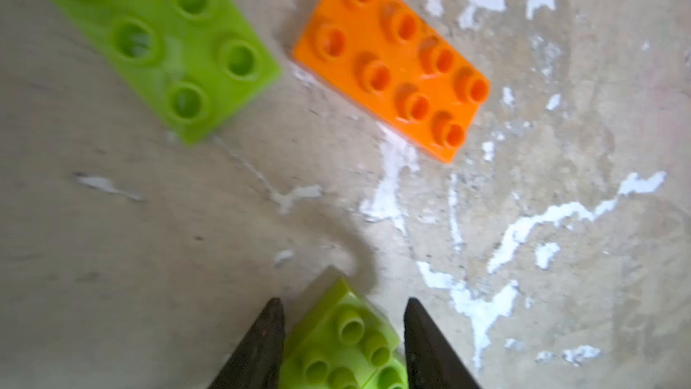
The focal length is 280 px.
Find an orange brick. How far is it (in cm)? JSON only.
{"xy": [365, 44], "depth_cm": 8.2}
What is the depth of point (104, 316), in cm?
8.0
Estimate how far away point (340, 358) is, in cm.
9.6
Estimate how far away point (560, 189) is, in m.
0.133
